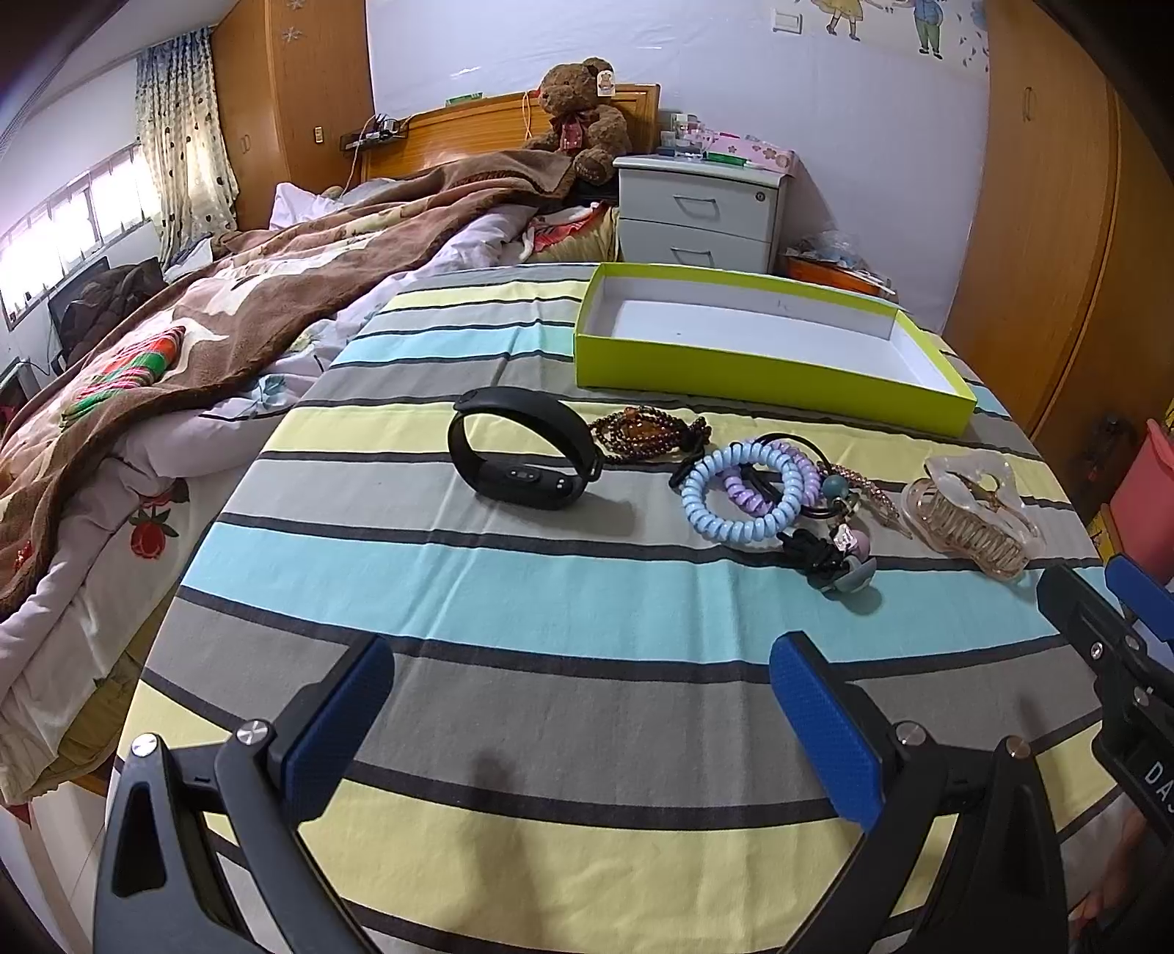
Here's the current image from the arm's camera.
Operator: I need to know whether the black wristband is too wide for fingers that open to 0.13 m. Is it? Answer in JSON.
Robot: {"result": false}
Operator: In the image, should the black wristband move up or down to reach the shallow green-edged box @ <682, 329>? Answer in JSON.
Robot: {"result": "up"}
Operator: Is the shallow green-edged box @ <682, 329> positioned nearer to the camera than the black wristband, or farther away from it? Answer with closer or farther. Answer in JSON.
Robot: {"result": "farther"}
